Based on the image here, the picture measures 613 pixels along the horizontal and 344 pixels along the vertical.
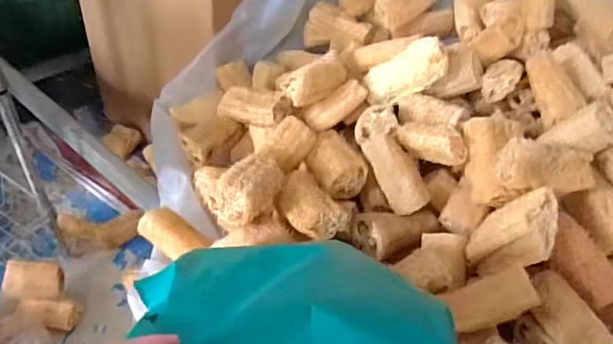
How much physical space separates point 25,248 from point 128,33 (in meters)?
0.50

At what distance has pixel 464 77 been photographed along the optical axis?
767 millimetres

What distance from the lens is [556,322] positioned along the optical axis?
540 mm

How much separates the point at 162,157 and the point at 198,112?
0.12 meters

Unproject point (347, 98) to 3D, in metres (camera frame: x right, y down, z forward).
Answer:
(0.064, -0.114, 0.768)

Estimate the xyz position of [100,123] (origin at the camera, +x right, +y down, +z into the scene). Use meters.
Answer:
(-0.541, -0.126, 1.295)

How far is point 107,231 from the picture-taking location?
3.354 feet

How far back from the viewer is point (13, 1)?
3.794ft

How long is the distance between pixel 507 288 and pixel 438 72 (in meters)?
0.34

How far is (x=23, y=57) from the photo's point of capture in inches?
48.86

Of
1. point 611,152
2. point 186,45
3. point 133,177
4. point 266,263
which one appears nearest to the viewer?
point 266,263

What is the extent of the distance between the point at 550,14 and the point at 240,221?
57.6cm

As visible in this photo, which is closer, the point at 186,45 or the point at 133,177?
the point at 133,177

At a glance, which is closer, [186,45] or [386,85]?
[386,85]

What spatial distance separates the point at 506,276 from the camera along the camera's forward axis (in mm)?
550

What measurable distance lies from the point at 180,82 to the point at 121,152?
0.36 meters

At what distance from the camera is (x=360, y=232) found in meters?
0.69

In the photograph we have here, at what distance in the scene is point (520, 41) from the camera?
2.588 ft

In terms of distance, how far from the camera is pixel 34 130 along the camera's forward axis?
1228 millimetres

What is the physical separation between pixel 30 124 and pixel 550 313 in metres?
1.21

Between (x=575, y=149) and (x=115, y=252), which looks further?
(x=115, y=252)

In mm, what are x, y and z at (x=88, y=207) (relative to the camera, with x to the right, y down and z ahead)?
(-497, 81, 1126)

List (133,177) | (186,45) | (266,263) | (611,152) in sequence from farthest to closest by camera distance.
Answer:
(186,45), (133,177), (611,152), (266,263)
